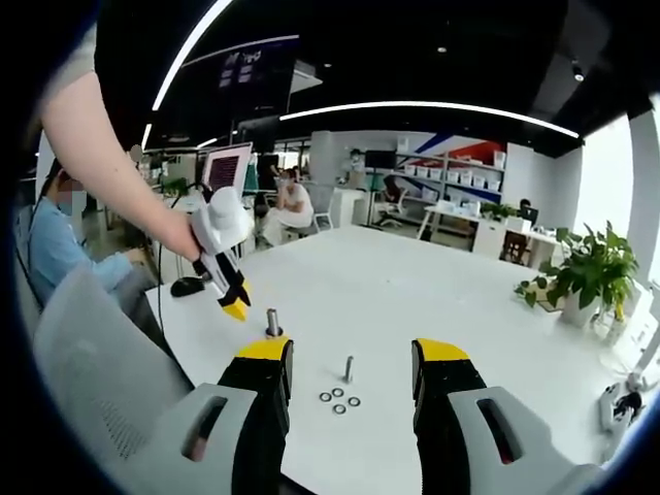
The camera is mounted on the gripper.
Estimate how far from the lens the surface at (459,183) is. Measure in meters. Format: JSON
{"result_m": 4.25}
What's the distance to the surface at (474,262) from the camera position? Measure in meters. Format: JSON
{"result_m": 0.90}
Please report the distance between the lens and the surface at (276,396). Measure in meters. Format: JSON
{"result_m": 0.06}
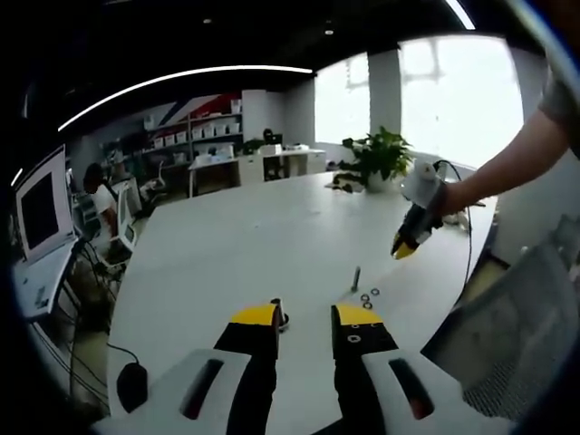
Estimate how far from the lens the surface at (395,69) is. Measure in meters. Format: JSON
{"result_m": 1.77}
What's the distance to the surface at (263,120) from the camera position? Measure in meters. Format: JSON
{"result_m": 4.80}
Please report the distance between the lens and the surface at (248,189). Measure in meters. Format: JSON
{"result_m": 1.11}
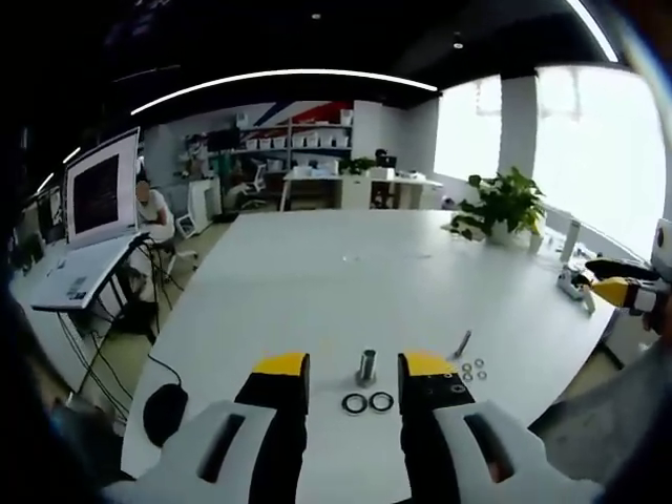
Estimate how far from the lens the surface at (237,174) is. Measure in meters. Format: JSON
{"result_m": 3.77}
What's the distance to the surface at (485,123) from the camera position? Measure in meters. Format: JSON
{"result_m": 2.31}
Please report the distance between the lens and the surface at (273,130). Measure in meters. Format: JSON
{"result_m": 4.18}
